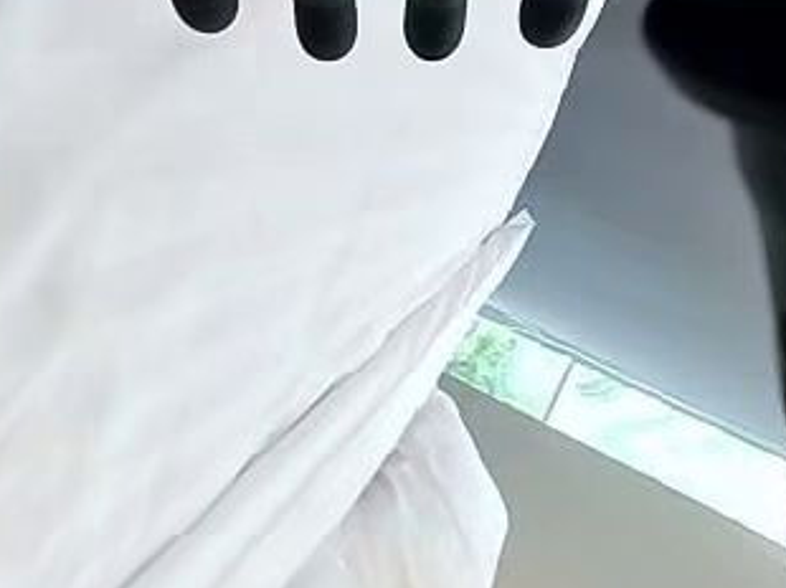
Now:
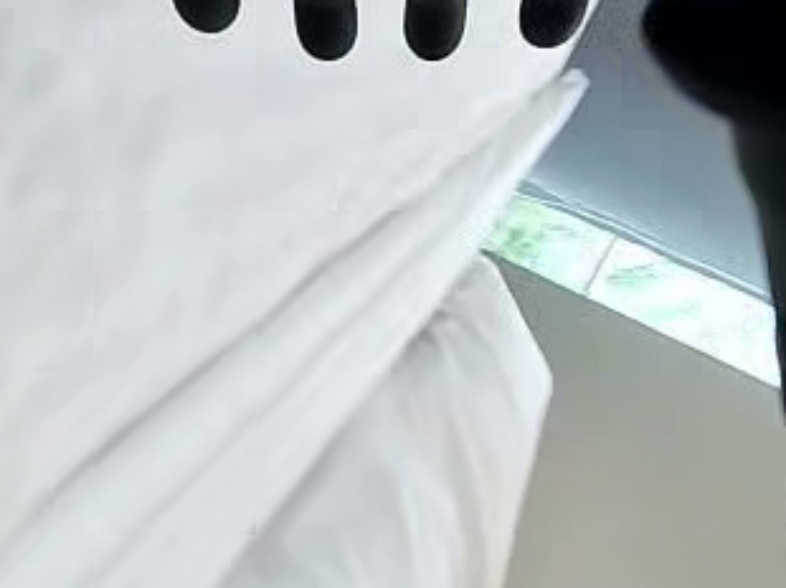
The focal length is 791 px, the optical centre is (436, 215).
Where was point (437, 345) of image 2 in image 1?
[391, 485]
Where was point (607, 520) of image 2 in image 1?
out of view
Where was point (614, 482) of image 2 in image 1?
out of view
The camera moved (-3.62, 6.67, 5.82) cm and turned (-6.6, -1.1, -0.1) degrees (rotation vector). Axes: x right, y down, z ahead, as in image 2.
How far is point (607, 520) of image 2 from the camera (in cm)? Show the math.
Same point in image 1: out of view, so can't triangulate
Depth ≈ 100.8 cm
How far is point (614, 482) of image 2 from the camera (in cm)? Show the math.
Same point in image 1: out of view, so can't triangulate
Depth ≈ 104.7 cm
